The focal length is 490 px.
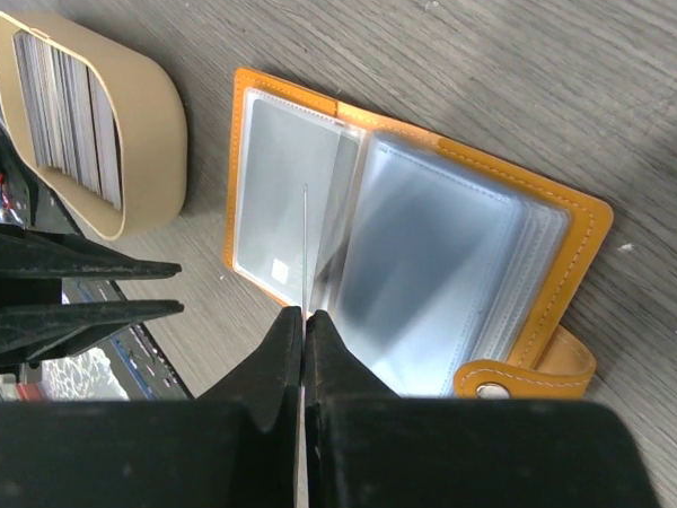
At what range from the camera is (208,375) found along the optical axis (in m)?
0.337

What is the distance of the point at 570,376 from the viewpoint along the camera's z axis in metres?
0.143

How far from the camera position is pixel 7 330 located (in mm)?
183

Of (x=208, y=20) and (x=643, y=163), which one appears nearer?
(x=643, y=163)

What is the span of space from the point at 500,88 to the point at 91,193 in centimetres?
26.4

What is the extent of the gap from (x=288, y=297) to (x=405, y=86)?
109 mm

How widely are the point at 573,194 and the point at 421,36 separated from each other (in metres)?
0.070

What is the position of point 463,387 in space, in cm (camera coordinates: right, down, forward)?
(3.8, 4.1, 15.0)

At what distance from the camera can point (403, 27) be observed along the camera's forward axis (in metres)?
0.165

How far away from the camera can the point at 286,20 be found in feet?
0.650

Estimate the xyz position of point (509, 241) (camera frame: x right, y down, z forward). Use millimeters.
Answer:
(50, -4, 148)

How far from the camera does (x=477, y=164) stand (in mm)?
157

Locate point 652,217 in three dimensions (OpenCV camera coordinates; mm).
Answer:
(83, -10, 133)

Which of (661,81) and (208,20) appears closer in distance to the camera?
(661,81)

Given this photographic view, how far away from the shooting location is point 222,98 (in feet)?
0.785

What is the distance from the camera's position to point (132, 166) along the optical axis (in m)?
0.241

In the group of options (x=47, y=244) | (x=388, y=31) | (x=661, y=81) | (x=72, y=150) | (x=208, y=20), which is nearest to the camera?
(x=661, y=81)

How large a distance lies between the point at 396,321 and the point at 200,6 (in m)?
0.175

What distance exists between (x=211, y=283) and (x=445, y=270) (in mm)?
176

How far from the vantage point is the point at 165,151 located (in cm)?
25.2

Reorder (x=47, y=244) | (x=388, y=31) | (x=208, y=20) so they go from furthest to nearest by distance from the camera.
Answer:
(x=208, y=20) > (x=47, y=244) > (x=388, y=31)
